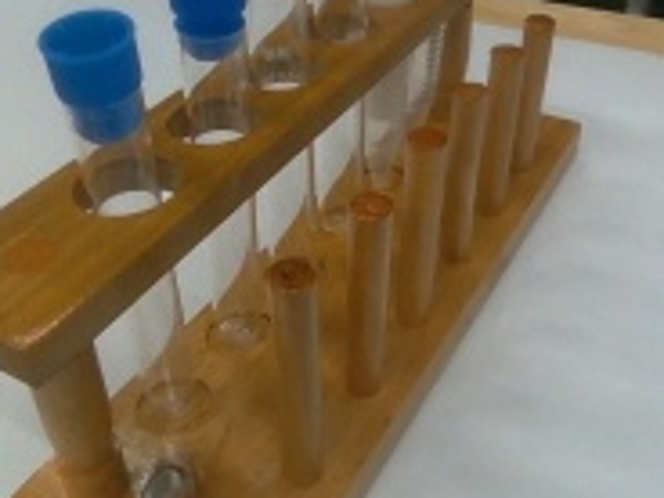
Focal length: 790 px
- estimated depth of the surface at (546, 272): 26.5 centimeters
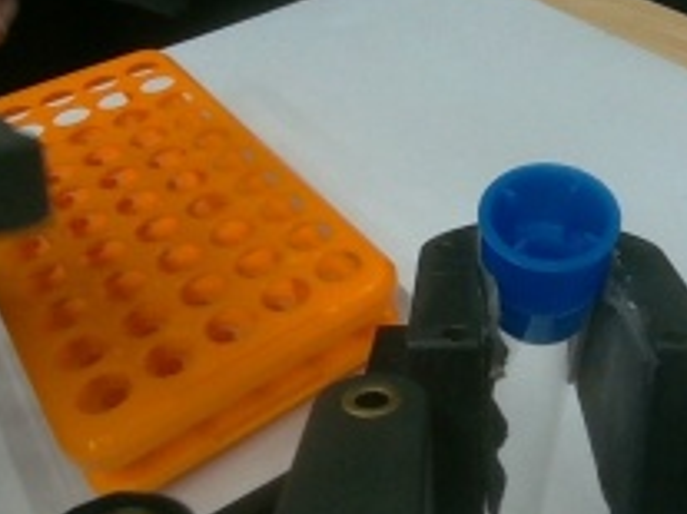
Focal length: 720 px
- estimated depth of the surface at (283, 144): 43.0 centimeters
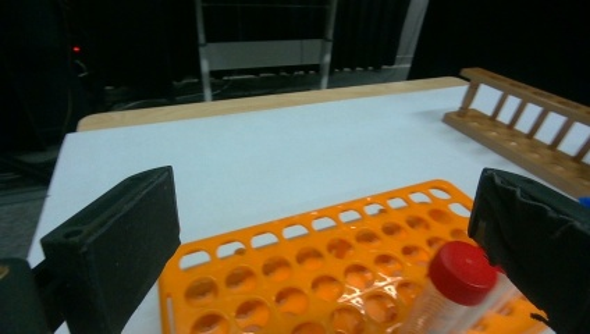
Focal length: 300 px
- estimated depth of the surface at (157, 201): 7.7 centimeters
